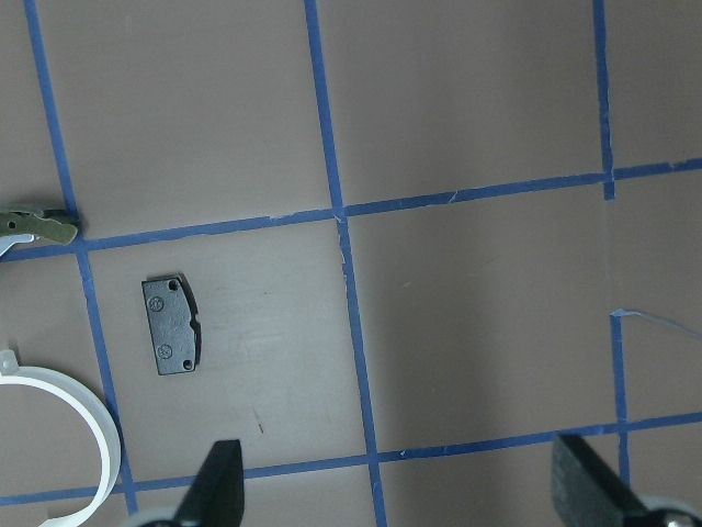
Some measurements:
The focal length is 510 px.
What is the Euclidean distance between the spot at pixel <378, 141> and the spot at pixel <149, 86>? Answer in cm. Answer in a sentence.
The spot at pixel <149, 86> lies at a distance from the spot at pixel <378, 141> of about 20.6 cm.
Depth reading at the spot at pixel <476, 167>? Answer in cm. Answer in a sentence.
Along the camera's viewing axis, the spot at pixel <476, 167> is 45.3 cm out.
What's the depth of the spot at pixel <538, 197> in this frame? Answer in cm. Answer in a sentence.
As far as I can tell, the spot at pixel <538, 197> is 45.6 cm from the camera.
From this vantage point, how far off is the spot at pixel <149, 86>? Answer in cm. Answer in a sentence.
The scene depth at the spot at pixel <149, 86> is 44.5 cm.
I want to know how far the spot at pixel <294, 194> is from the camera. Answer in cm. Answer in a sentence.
As far as I can tell, the spot at pixel <294, 194> is 45.7 cm from the camera.
